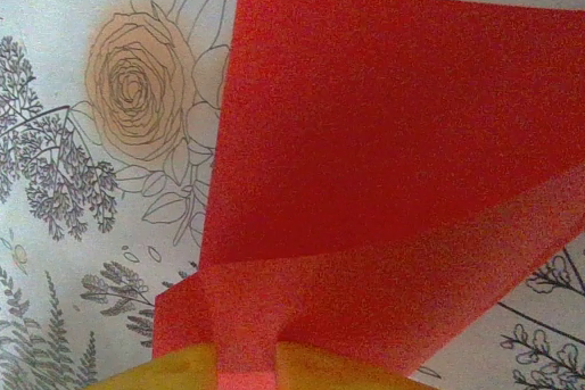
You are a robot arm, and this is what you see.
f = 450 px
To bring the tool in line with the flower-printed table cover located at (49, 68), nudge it left.
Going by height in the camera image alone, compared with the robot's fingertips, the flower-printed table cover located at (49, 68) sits higher.
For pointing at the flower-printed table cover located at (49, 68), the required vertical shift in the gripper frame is up.
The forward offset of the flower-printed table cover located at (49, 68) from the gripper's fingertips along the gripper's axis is 0.07 metres.
